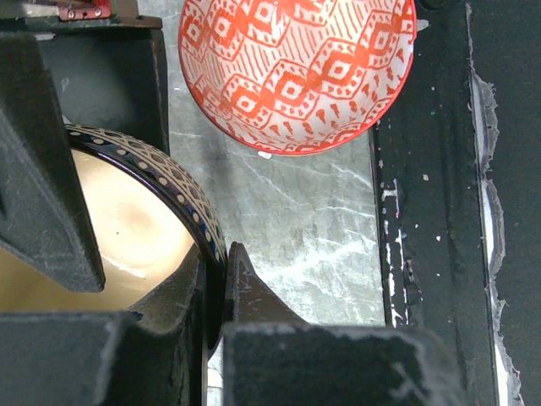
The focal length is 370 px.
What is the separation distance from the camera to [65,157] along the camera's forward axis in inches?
3.72

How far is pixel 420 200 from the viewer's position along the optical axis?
25.3 cm

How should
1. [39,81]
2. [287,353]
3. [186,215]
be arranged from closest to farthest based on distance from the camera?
1. [287,353]
2. [39,81]
3. [186,215]

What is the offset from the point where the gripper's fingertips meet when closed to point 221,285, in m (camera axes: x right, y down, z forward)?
(0.007, 0.003, -0.053)

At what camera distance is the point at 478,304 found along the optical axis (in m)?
0.248

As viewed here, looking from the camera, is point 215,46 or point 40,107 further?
point 215,46

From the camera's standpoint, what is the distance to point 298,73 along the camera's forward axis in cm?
22.9

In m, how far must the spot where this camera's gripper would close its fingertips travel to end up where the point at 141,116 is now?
0.076

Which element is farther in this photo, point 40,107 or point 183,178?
point 183,178

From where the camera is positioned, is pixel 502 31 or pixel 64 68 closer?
pixel 64 68

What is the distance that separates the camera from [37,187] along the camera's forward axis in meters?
0.092

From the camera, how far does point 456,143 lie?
0.248m

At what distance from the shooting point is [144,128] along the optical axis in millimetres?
172

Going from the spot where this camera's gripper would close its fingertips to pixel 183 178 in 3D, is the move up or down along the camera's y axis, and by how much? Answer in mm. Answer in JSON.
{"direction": "up", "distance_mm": 26}

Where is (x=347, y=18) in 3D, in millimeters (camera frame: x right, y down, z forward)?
(44, -107, 215)

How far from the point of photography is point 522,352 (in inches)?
9.62

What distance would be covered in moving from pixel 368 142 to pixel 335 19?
83mm

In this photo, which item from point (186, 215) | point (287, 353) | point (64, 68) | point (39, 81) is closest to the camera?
point (287, 353)

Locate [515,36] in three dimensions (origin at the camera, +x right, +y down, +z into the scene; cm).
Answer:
(15.1, -10.3, 24.0)

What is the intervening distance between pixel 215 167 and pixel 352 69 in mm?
116

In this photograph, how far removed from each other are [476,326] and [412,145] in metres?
0.126

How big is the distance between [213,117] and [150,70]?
3.8 centimetres

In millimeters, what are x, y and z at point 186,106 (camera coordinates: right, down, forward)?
(-65, -73, 274)

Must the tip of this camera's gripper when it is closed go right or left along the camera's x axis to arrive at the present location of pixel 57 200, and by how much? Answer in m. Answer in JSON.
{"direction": "left", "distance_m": 0.038}

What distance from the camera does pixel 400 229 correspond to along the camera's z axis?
10.06 inches

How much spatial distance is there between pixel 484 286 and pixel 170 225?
209mm

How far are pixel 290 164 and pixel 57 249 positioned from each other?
18.4cm
